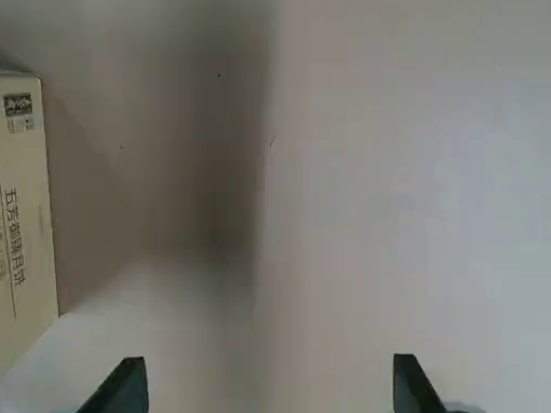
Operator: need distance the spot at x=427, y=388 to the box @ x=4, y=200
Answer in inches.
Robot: They're about 19.3 inches apart.
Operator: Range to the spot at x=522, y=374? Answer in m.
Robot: That's 0.609 metres.
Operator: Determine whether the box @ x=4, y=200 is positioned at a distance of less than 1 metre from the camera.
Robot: yes
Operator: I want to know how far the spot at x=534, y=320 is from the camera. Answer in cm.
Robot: It's 57.9 centimetres away.
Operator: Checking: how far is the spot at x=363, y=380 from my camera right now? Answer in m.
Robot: I'd say 0.629 metres.
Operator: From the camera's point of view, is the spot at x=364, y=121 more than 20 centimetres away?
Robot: yes
